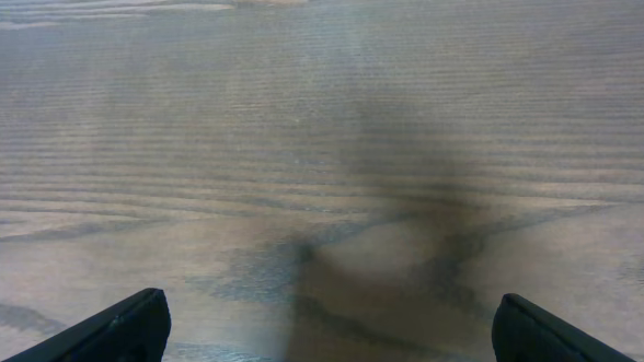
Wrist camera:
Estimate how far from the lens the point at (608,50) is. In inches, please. 8.9 in
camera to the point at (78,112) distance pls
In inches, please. 10.3 in
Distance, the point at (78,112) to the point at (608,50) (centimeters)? 36.7 cm
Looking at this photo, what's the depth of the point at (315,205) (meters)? 0.206 m
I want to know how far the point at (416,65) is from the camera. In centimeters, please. 24.0 cm
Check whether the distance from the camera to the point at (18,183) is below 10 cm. no
